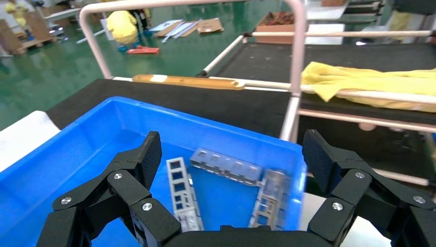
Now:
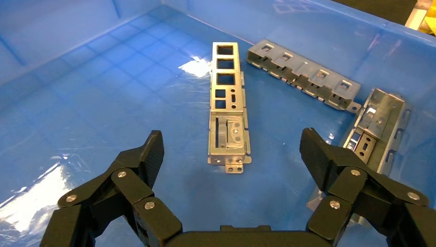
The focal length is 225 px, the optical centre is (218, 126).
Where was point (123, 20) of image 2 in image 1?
[96, 150]
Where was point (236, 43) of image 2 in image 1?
[181, 158]
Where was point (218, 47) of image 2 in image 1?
[170, 163]
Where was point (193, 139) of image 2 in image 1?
hidden
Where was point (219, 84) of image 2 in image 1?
[176, 191]
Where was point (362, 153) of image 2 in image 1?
[269, 212]
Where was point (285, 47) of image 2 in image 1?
[213, 150]
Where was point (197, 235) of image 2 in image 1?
on the gripper
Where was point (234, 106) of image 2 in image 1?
[188, 205]
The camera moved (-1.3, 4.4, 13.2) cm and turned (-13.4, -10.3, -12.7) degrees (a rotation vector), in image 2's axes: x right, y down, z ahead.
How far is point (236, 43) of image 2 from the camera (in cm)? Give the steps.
Same point in image 1: (181, 158)
Lens distortion: small
Without the rotation = (181, 158) rotated by (13.4, 10.3, 12.7) degrees = (221, 101)
Parallax in y = 101 - 43 = 58 px
Pixels from centre = 101 - 126 = -25 px
Depth = (focal length × move down - pixels from centre × move ahead) / parallax = (225 × 4.4 - (-25) × 13.2) / 58 = (990 - (-330)) / 58 = 1320 / 58 = 22.8 cm
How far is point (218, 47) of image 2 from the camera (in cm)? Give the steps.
Same point in image 1: (170, 163)
Lens distortion: small
Without the rotation = (170, 163) rotated by (13.4, 10.3, 12.7) degrees = (210, 103)
Parallax in y = 103 - 47 = 56 px
Pixels from centre = 103 - 126 = -23 px
Depth = (focal length × move down - pixels from centre × move ahead) / parallax = (225 × 4.4 - (-23) × 13.2) / 56 = (990 - (-303.6)) / 56 = 1293.6 / 56 = 23.1 cm
